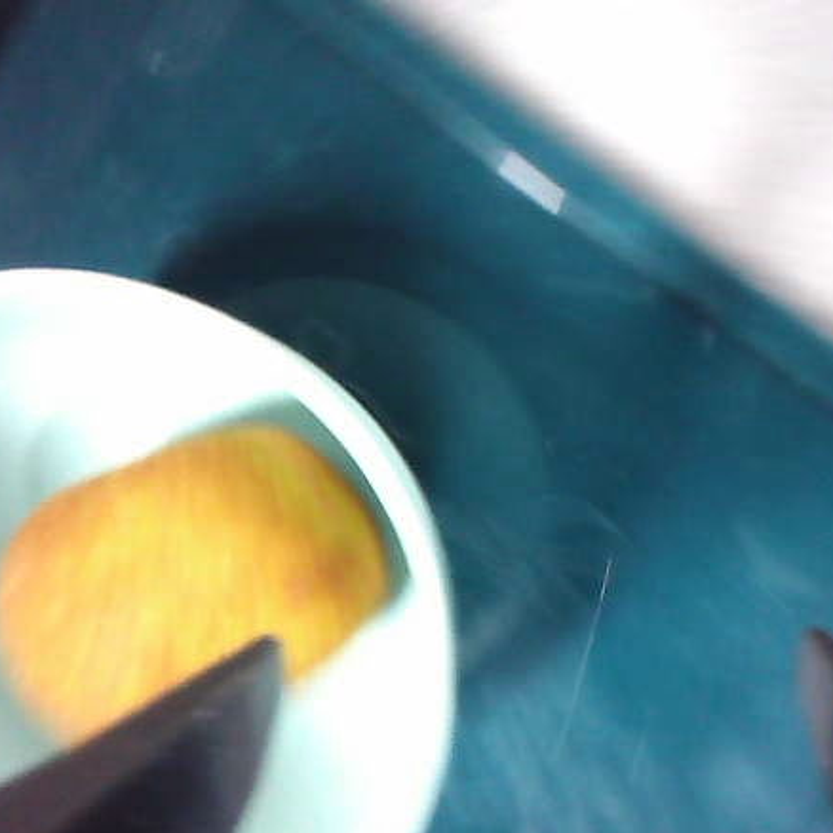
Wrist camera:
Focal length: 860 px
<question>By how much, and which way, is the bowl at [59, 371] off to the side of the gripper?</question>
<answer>About 8.9 cm to the left, I think.</answer>
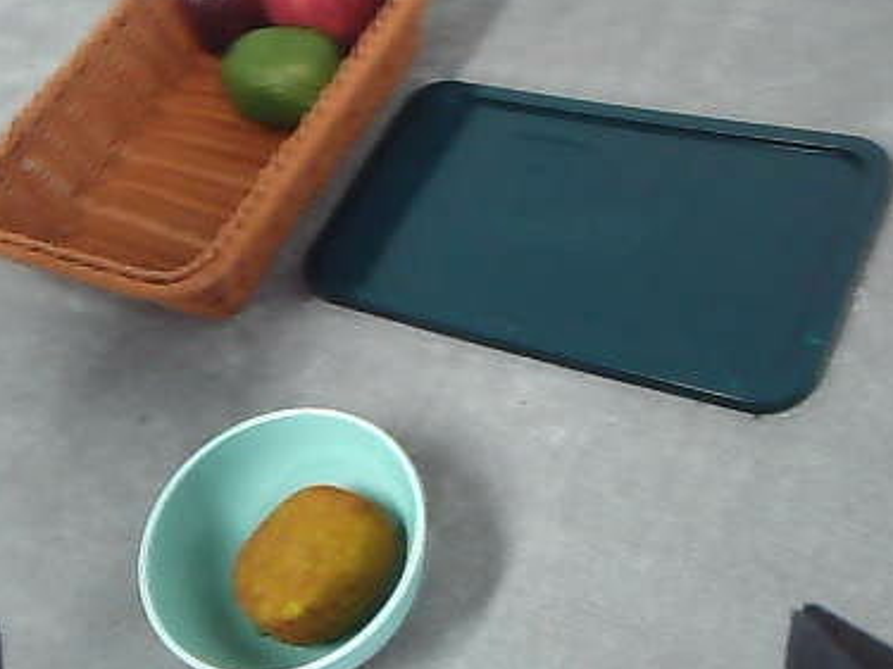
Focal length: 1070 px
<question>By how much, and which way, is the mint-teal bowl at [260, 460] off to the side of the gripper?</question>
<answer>About 6.0 cm to the left, I think.</answer>
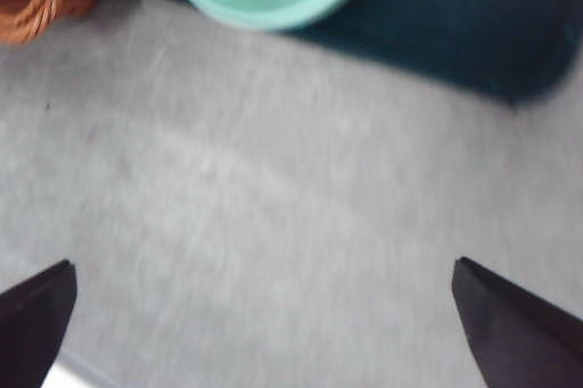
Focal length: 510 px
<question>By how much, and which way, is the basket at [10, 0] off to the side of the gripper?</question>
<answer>About 16.5 cm to the left, I think.</answer>
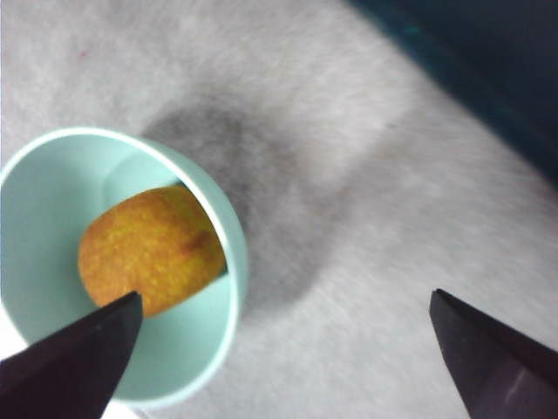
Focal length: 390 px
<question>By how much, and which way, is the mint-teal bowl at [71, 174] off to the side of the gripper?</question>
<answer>About 10.3 cm to the left, I think.</answer>
